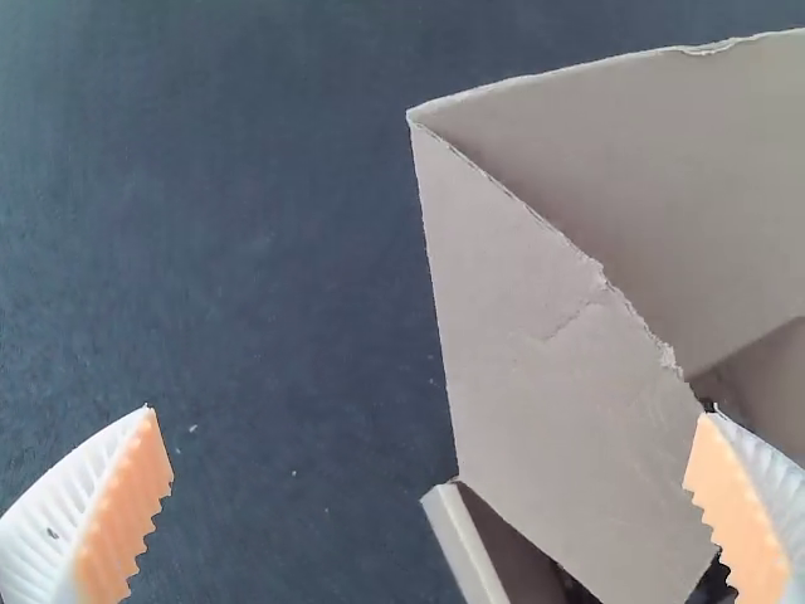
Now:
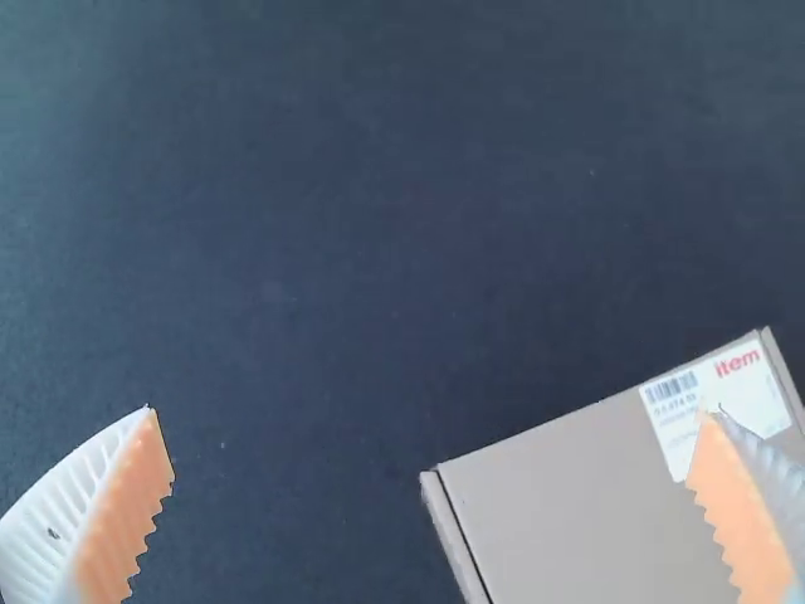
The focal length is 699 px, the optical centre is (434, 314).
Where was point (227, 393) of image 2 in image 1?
[201, 367]
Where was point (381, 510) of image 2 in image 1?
[385, 512]
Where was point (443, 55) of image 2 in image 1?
out of view
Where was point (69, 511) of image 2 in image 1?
on the gripper
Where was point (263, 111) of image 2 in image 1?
[252, 40]
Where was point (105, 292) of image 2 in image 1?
[60, 243]
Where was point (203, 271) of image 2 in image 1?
[175, 220]
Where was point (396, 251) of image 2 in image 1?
[405, 205]
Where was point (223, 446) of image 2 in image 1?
[196, 431]
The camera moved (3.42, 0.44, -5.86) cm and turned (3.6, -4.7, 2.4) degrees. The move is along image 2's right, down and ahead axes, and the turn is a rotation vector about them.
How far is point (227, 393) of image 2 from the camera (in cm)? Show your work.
Match in image 1: (201, 367)
Lens distortion: too large to triangulate
Estimated depth ≈ 37.5 cm
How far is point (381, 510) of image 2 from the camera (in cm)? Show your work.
Match in image 1: (385, 512)
Lens distortion: small
Corrected for the turn = (385, 512) rotated by (-3.6, 4.7, -2.4) degrees = (451, 561)
Disparity in x = 451 − 381 = 70 px
Pixels from centre = 451 − 434 = 17 px
Depth = (focal length × move right − pixels from centre × move ahead) / disparity = (699 × 3.42 − 17 × (-5.86)) / 70 = (2390.58 − (-99.62)) / 70 = 2490.2 / 70 = 35.6 cm
